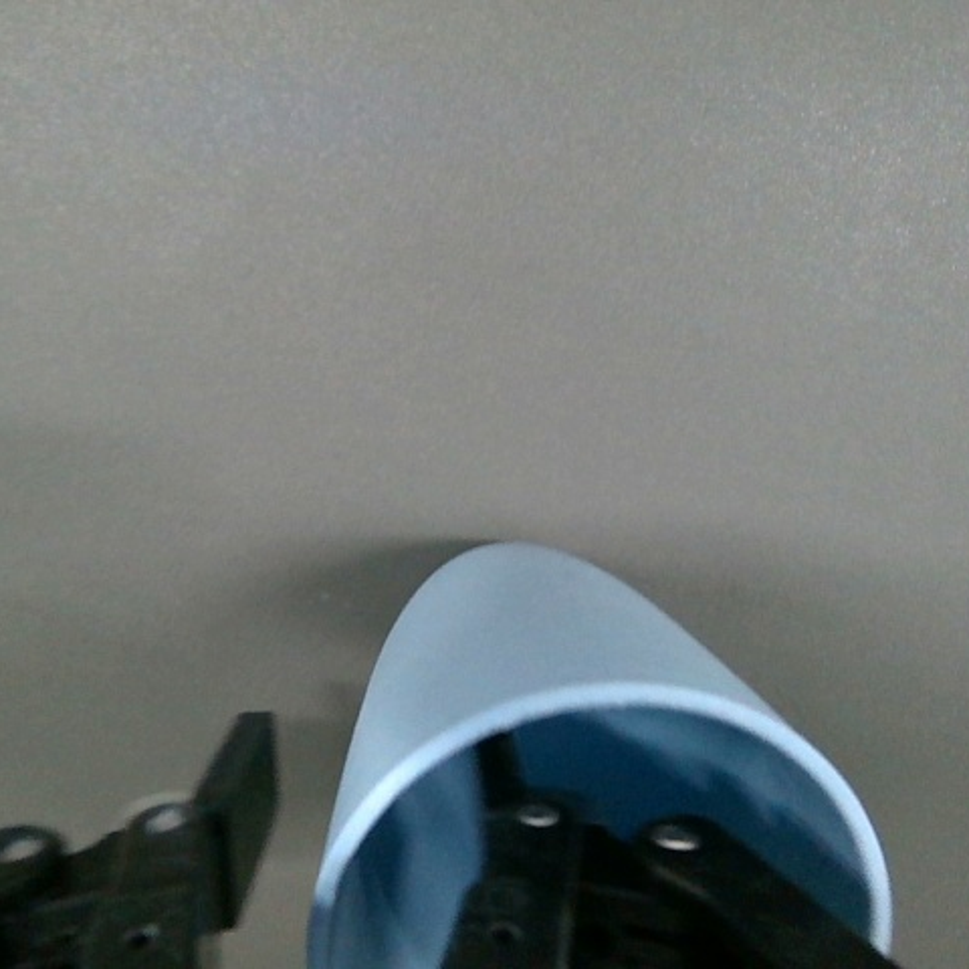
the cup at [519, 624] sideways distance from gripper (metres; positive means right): +0.028
